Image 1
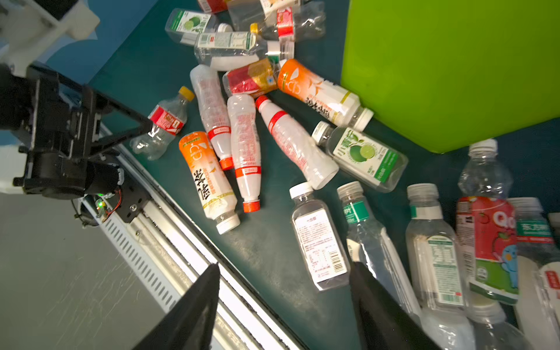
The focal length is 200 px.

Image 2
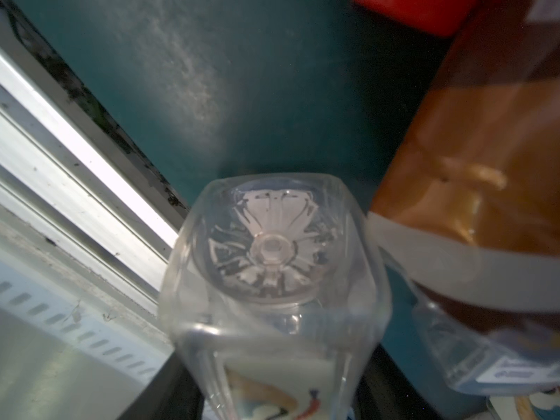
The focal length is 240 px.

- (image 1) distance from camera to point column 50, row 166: 29.1 cm.
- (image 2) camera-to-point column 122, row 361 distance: 18.1 cm.
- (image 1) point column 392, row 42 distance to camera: 22.8 cm.
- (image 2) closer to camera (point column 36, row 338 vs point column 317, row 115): Point column 317, row 115.
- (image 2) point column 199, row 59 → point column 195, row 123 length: 2.1 cm.
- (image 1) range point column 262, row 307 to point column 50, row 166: 39.2 cm.
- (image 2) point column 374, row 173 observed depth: 10.4 cm.
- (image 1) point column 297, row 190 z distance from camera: 33.5 cm.
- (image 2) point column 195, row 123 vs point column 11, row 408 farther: Point column 11, row 408.
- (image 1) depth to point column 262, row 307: 34.6 cm.
